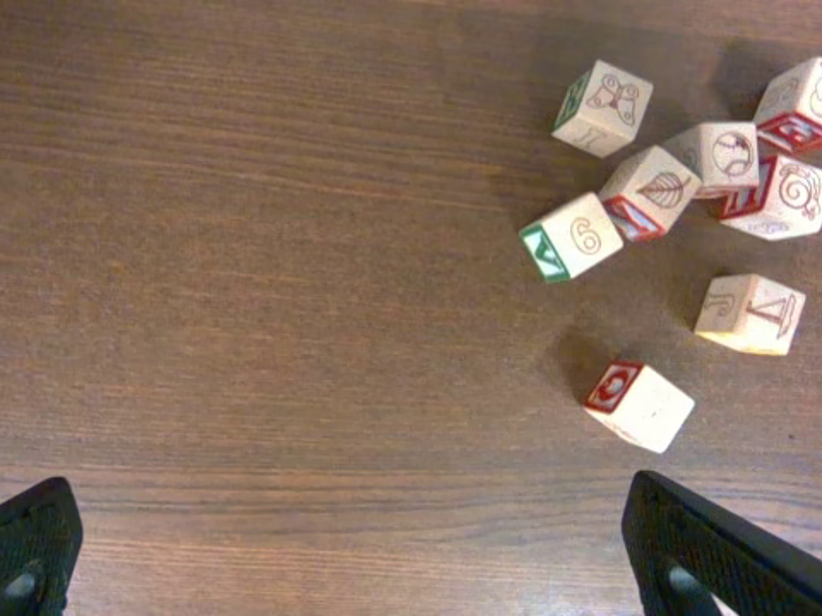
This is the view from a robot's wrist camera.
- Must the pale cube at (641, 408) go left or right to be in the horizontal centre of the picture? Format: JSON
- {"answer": "left"}
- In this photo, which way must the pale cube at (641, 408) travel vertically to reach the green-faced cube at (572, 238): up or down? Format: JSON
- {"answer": "up"}
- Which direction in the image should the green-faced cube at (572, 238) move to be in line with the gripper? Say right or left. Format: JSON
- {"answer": "left"}
